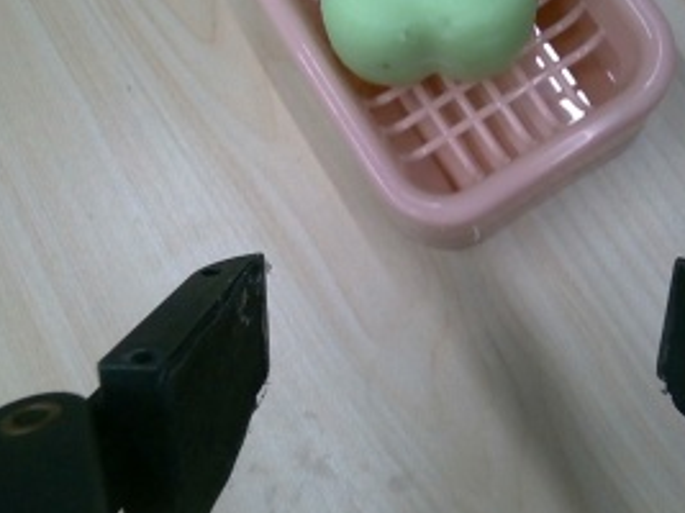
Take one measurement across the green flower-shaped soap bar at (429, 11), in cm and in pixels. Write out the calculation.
True span ≈ 4.9 cm
Edge pixels: (324, 11), (534, 11)
Span in the image = 534 − 324 = 210 px
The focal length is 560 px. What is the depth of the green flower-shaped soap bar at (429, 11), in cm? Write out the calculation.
Distance from the camera = focal length × true span / span in the image = 560 × 4.9 / 210 = 13.1 cm
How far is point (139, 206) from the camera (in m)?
0.18
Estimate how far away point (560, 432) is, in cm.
15.8
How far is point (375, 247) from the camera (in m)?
0.17
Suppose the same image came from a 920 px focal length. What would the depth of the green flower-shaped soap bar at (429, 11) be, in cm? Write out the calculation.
Distance from the camera = focal length × true span / span in the image = 920 × 4.9 / 210 = 21.5 cm
